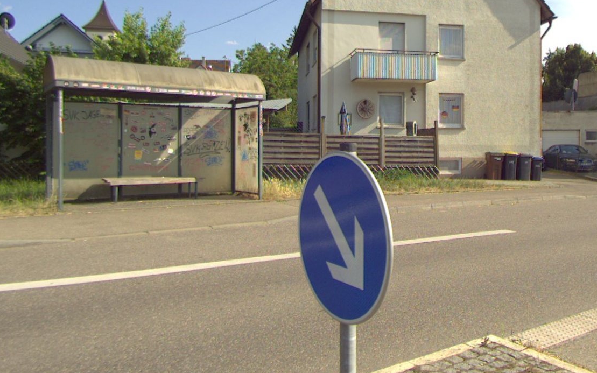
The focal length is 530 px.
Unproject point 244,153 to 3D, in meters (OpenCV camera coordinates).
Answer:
(-1.20, -0.72, 12.24)

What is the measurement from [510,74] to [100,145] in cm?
1625

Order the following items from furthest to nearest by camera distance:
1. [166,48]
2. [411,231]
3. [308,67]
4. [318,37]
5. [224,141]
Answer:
[166,48] → [308,67] → [318,37] → [224,141] → [411,231]

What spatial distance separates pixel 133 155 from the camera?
11.7 meters

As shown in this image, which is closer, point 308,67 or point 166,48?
point 308,67

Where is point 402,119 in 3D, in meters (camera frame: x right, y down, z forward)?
(3.46, -2.13, 17.15)

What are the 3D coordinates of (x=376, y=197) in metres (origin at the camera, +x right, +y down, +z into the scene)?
(1.79, 0.24, 12.03)

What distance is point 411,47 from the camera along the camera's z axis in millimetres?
20234

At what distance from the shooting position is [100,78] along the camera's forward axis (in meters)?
9.97

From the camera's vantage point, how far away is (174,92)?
12.1m

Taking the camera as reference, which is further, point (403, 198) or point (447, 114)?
point (447, 114)

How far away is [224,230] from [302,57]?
19.7 m

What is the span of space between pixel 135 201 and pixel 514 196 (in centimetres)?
886

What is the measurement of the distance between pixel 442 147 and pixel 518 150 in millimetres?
3059

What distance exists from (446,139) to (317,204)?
11778 mm

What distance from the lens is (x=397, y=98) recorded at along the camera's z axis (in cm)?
2079

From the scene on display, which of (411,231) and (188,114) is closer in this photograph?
(411,231)

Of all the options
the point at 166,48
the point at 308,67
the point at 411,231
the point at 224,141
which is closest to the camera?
the point at 411,231

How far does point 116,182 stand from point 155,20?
21.9m

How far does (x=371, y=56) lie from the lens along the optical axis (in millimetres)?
19117

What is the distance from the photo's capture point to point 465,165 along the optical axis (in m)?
21.0

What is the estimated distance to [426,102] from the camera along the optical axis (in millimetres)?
20664

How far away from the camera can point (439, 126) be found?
20.7 metres
